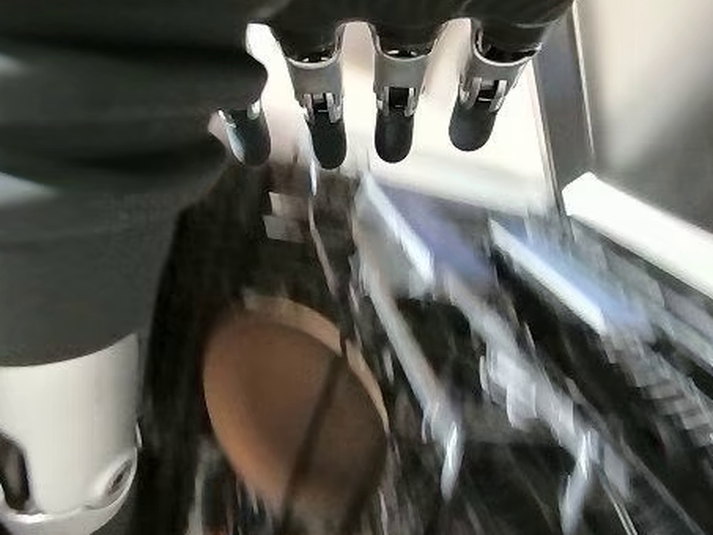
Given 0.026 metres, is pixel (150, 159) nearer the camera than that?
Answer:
no
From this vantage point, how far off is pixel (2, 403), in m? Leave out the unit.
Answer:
0.071
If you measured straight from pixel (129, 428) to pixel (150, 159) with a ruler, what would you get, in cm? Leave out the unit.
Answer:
5.6
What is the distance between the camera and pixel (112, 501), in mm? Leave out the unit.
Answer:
97
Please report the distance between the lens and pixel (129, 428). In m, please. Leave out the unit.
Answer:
0.090
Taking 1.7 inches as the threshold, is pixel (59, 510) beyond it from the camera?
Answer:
yes
